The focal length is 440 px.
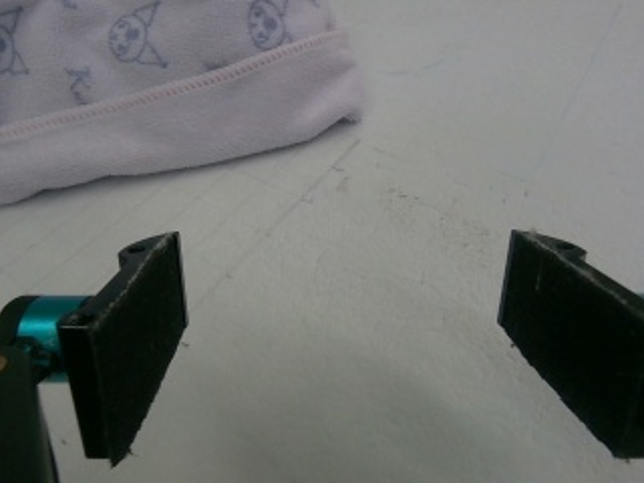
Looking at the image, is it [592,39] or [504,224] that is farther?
[592,39]

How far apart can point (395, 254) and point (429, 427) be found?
6.3cm

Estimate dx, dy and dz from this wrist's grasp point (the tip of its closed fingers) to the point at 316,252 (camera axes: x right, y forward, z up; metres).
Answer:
(-0.004, 0.052, 0.004)

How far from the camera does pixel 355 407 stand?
4.99 inches

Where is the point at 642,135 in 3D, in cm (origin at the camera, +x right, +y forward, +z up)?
(14.5, 20.6, 4.8)

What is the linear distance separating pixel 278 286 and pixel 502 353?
0.07 meters

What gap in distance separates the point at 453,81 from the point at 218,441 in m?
0.21

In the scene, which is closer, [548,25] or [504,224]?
[504,224]

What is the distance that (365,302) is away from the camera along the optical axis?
15.0 cm

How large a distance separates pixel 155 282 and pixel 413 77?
205 mm

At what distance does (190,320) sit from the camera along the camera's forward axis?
5.65 inches

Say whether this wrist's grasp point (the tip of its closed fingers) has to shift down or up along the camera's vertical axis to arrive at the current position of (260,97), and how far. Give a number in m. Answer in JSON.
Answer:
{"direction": "up", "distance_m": 0.072}

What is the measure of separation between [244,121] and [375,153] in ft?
0.20

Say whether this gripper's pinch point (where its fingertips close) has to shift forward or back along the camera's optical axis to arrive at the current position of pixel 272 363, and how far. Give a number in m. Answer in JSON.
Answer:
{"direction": "forward", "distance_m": 0.023}

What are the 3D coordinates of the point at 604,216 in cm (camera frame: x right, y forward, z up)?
(10.9, 17.4, 1.0)

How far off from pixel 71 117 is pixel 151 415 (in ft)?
0.43

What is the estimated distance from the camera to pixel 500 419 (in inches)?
4.90

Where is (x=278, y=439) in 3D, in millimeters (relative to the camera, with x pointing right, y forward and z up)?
(-12, 121, -55)

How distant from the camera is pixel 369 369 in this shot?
0.442 ft

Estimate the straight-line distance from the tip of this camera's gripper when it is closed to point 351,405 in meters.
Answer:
0.04

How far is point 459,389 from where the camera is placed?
0.13 meters

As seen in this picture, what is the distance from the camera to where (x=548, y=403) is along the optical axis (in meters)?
0.13

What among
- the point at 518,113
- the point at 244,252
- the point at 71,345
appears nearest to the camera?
the point at 71,345

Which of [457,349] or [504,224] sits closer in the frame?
[457,349]

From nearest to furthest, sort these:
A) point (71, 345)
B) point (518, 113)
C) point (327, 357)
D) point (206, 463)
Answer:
point (71, 345) → point (206, 463) → point (327, 357) → point (518, 113)

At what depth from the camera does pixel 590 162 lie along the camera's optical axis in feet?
0.64

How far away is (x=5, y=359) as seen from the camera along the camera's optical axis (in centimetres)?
5.9
